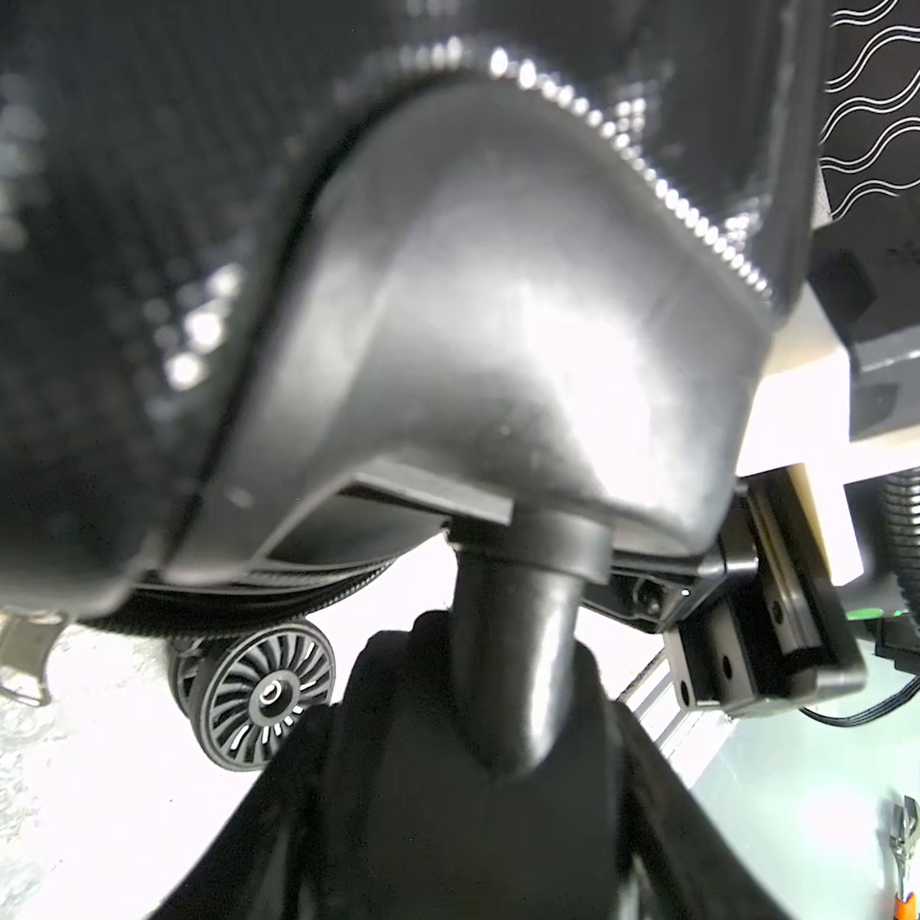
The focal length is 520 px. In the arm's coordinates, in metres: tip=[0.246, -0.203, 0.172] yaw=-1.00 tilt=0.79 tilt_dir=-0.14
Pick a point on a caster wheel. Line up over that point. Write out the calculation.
Caster wheel: at (265, 673)
Spot straight below the gripper: (474, 744)
Error right in the image ≈ -0.004 m
Error up in the image ≈ -0.023 m (measured in the arm's xy plane; from this camera angle, the point appears above the landing spot)
Image right, in the arm's axes = (cos(yaw), sin(yaw)) = (cos(-1.00), sin(-1.00)) = (0.540, -0.841)
Image up, in the arm's axes = (-sin(yaw), cos(yaw)) = (0.841, 0.540)
Move = error right × image right + error up × image up = -0.004 × (0.540, -0.841) + (-0.023) × (0.841, 0.540) = (-0.022, -0.009) m
Target = tip + move = (0.246, -0.203) + (-0.022, -0.009) = (0.224, -0.212) m
Distance to move = √((-0.022)² + (-0.009)²) = 0.024 m
Already lined up (within 0.02 m)? 0.024 ≥ 0.02, so no
